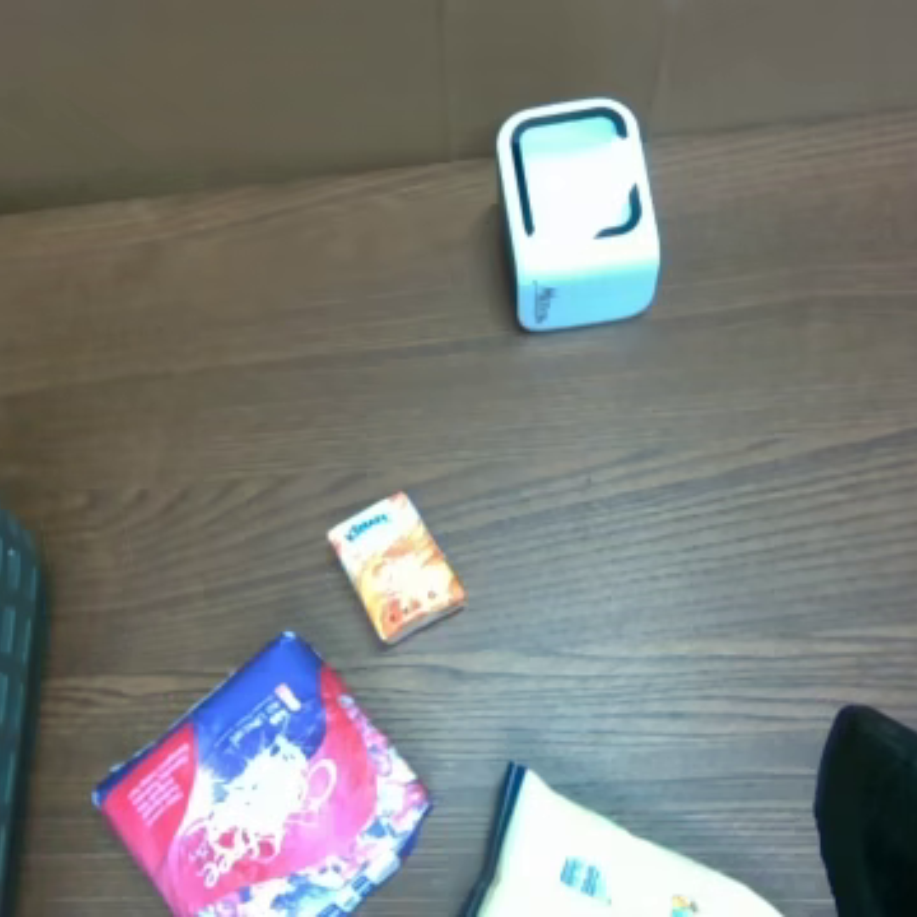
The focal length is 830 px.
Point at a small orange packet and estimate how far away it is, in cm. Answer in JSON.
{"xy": [393, 559], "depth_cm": 47.5}
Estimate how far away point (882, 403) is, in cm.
50.8
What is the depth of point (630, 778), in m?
0.440
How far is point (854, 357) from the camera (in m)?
0.523
